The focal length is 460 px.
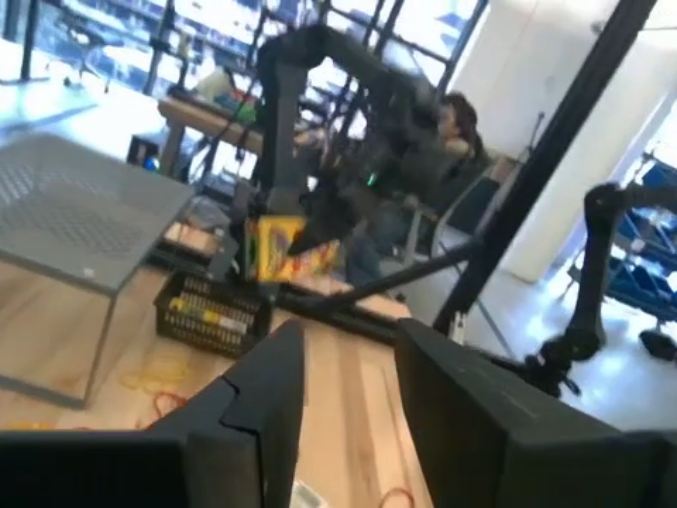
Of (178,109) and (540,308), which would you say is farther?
(540,308)

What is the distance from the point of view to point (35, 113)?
11.218ft

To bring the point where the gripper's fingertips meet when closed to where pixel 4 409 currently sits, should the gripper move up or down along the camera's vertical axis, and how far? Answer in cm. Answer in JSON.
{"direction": "down", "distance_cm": 12.8}

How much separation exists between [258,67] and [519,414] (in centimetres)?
72.0

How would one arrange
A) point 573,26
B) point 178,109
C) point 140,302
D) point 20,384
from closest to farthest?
1. point 20,384
2. point 140,302
3. point 178,109
4. point 573,26

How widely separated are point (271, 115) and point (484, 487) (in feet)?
2.26

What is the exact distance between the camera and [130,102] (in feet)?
13.81

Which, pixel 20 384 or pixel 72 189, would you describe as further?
pixel 72 189

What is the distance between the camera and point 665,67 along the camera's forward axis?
383.5 centimetres

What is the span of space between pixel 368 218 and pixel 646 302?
4.82 m

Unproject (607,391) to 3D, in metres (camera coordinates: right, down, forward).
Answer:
(1.804, 0.927, 3.147)

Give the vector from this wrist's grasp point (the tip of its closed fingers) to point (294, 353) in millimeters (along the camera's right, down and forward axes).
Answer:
(-12, -2, -25)

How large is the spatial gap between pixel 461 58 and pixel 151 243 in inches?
168.23

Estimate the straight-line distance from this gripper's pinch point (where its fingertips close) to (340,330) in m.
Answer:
0.70

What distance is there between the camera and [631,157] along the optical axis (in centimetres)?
419.3

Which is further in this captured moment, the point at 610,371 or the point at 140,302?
the point at 610,371

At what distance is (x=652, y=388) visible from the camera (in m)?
3.49

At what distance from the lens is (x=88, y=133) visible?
11.389ft

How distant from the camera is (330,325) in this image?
80.5 cm

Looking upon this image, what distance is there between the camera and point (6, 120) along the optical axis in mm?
3052

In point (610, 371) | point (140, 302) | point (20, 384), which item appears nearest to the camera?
point (20, 384)

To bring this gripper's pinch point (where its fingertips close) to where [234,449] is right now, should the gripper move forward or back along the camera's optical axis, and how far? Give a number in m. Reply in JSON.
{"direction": "back", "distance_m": 0.063}

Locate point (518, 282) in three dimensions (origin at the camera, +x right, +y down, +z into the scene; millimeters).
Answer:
(1722, 279, 4485)

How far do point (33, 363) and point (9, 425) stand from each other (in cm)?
8.5

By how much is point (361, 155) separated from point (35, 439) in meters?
0.54

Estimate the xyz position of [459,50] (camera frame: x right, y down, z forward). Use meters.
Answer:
(1.074, -1.828, 4.157)

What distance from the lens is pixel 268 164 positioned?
0.70 meters
